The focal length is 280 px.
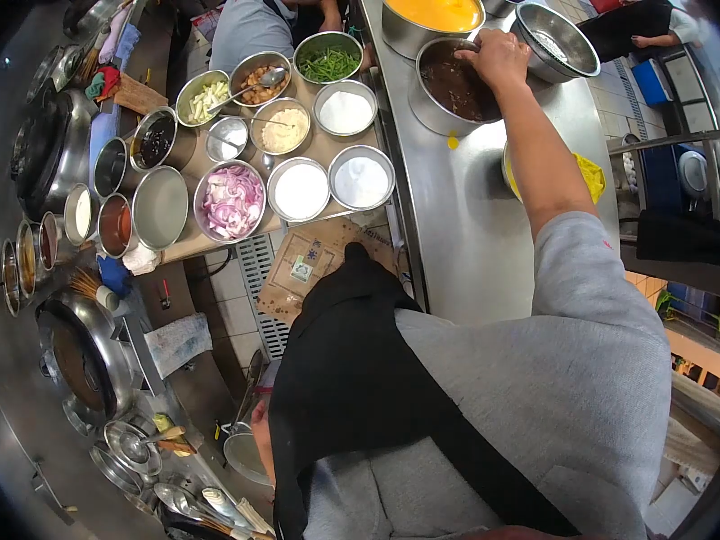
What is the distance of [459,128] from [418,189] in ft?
0.507

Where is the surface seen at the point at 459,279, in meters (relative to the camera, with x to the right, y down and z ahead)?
(0.190, 0.019, 0.508)

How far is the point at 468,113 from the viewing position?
43.1 centimetres

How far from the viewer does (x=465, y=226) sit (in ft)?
1.643

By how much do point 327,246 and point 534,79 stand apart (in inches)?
43.44

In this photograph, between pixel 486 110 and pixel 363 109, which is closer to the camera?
pixel 486 110

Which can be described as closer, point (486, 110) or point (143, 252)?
point (486, 110)

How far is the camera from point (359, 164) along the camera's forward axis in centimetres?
52.9

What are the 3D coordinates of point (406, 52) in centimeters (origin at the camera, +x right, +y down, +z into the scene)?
(9.0, -43.8, 42.4)

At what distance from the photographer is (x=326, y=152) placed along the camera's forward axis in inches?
21.64

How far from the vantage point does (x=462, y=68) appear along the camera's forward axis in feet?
1.353

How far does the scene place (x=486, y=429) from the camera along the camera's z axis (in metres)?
0.152

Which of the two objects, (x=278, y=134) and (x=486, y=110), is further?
(x=278, y=134)

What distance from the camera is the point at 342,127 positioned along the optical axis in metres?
0.496

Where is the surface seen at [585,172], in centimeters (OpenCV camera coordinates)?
(52.0, -22.7, 45.1)

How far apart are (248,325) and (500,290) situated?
1264mm

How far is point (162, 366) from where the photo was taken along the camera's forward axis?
0.630 m

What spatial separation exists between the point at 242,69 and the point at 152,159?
0.951 ft

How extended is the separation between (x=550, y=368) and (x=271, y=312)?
4.448 feet

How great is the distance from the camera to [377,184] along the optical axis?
53.3 cm

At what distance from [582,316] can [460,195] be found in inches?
14.61
